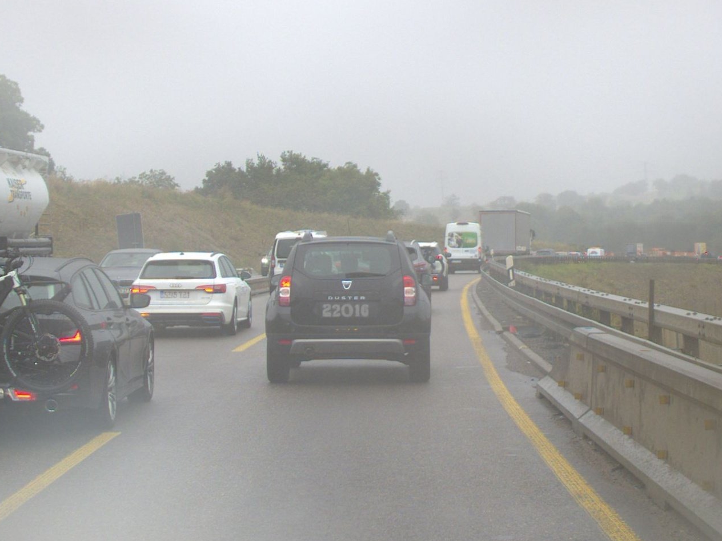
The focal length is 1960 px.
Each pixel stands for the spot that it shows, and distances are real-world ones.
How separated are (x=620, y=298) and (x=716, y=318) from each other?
0.84 metres

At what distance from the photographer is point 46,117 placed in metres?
14.4

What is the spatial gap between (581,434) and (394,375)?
396 cm

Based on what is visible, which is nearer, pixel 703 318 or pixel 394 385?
pixel 703 318

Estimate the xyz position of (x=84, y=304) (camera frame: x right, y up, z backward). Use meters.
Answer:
(-2.03, -0.25, -14.43)

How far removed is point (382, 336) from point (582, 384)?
3.70 meters

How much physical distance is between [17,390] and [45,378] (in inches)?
9.1

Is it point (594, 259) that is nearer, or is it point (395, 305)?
point (594, 259)

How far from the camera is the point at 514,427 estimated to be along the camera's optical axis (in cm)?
1693

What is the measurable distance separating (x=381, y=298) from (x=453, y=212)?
372 cm

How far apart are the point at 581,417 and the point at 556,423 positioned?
25cm

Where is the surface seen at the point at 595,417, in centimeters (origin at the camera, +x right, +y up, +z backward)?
(200, -125, -1670)

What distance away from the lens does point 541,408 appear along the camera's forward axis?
1690 centimetres

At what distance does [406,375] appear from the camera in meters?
20.5

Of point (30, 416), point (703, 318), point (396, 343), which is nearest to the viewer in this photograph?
point (30, 416)

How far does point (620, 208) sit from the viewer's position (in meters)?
16.9

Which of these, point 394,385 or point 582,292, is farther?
point 394,385

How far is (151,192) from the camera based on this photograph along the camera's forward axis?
14.4m

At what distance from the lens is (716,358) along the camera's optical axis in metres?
16.6

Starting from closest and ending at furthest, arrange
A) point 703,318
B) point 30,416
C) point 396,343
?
point 30,416
point 703,318
point 396,343

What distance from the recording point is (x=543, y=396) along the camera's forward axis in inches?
663

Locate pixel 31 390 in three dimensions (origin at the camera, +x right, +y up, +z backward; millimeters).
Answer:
(-2411, -868, -14328)

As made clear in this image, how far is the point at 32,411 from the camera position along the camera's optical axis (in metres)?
14.3
